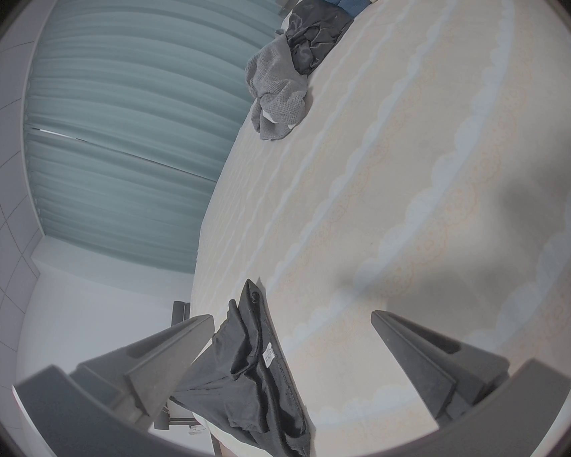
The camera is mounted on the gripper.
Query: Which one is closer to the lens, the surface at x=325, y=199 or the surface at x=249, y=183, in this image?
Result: surface at x=325, y=199
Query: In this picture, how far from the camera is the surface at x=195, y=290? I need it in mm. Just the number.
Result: 873
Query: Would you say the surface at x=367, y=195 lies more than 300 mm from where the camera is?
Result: no
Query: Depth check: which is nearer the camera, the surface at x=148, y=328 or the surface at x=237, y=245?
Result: surface at x=237, y=245
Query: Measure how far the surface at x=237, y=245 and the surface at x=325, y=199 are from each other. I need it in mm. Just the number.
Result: 258
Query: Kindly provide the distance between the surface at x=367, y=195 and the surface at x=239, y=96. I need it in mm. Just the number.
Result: 1496
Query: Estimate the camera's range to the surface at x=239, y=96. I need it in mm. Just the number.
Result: 1141
